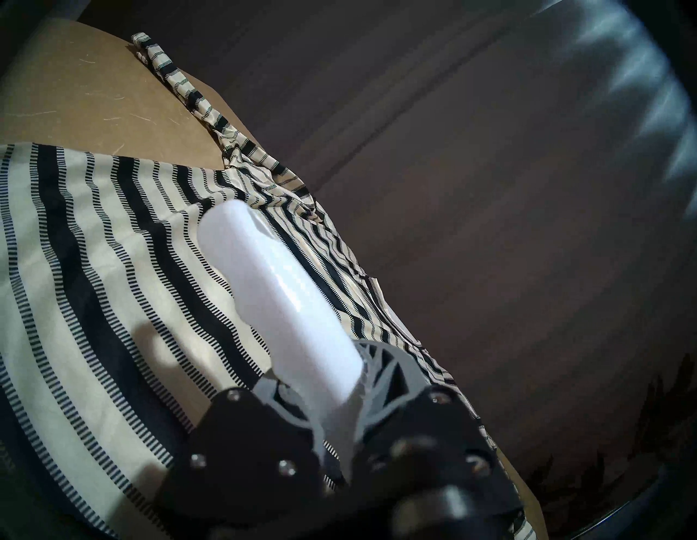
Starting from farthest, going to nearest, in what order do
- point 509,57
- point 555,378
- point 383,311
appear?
1. point 555,378
2. point 509,57
3. point 383,311

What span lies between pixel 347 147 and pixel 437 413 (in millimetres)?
1079

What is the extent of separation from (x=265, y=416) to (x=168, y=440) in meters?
0.059

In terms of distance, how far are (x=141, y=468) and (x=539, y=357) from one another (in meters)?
1.274

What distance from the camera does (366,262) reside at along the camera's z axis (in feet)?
3.577

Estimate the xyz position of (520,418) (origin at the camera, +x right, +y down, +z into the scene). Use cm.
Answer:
(76.6, 65.0, 101.3)

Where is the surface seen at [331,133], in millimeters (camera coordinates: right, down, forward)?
(-49, -535, 1018)

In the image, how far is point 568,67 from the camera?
0.787 metres

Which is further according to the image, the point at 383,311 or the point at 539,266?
the point at 539,266

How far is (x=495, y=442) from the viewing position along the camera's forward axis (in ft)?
3.453

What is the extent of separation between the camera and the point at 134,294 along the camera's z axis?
0.392 ft

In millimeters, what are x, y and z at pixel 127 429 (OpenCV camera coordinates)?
(-81, 60, 81)

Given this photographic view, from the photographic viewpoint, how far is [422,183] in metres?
0.989

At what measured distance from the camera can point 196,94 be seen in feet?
1.134

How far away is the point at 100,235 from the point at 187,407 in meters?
0.099

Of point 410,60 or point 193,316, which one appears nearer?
point 193,316

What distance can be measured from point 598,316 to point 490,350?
463 millimetres

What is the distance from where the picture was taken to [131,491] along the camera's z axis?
6.7 centimetres

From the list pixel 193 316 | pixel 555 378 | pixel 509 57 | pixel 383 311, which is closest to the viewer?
pixel 193 316

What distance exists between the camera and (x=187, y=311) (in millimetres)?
141

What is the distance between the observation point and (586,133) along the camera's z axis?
82.1 cm

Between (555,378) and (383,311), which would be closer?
(383,311)

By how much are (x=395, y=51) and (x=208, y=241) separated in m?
1.182
